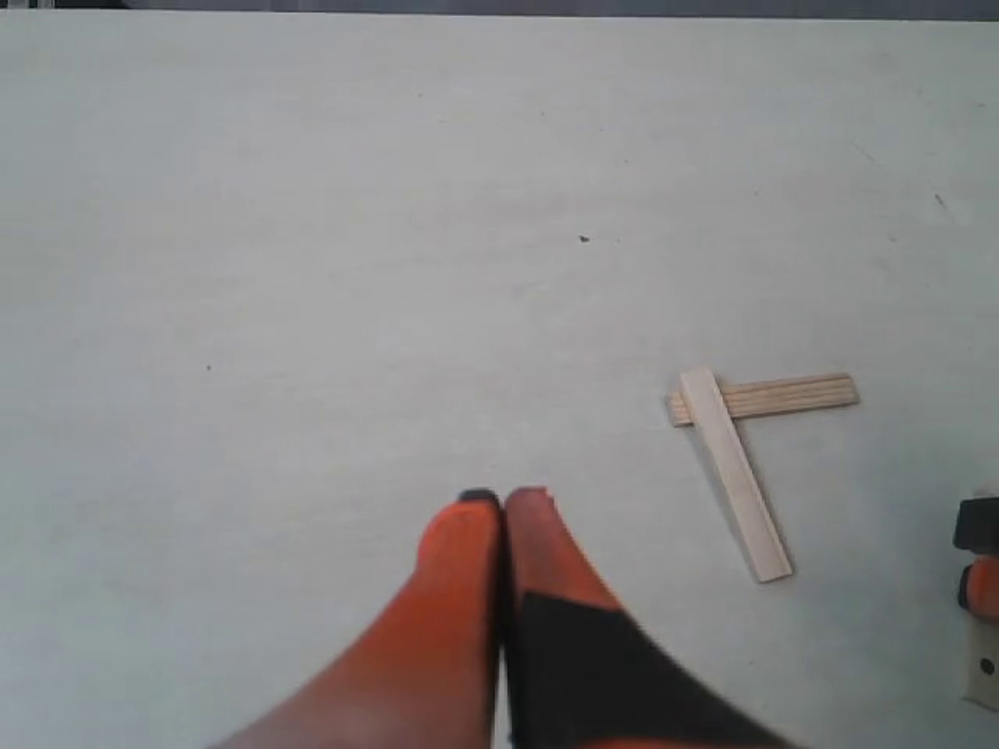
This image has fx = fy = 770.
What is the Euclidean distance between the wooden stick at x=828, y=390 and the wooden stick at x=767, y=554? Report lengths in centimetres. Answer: 10.7
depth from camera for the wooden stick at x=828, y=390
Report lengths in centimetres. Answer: 43.5
